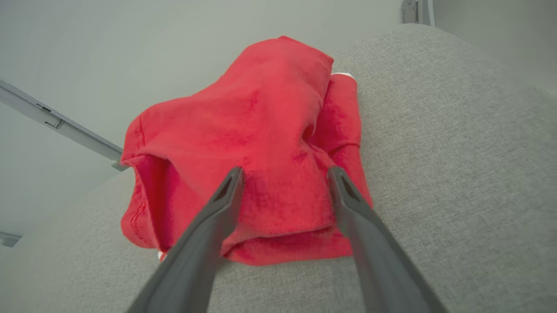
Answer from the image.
Q: How far away does the surface at 406,34 sit from the point where this was shot? Report lengths in millimeters.
A: Its depth is about 208 mm.
Q: What is the depth value of the surface at 109,267? Report lengths in millimeters.
A: Roughly 239 mm.
Q: which one is more distant the surface at 77,175 or the surface at 348,134
A: The surface at 77,175 is further.
